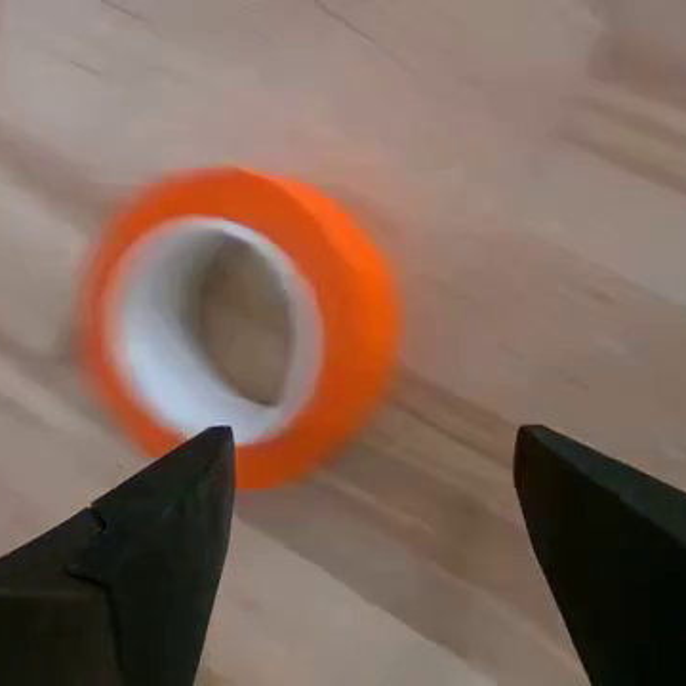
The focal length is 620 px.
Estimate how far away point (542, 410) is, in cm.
12.9
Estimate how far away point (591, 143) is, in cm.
11.8
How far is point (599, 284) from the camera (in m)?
0.122
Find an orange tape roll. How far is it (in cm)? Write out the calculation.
Location: (214, 206)
Edges: (90, 267), (386, 379)
Span in the image = √((386 - 90)² + (379 - 267)²) = 316 px
True span ≈ 6.6 cm
Distance = focal length × true span / span in the image = 620 × 6.6 / 316 = 12.9 cm
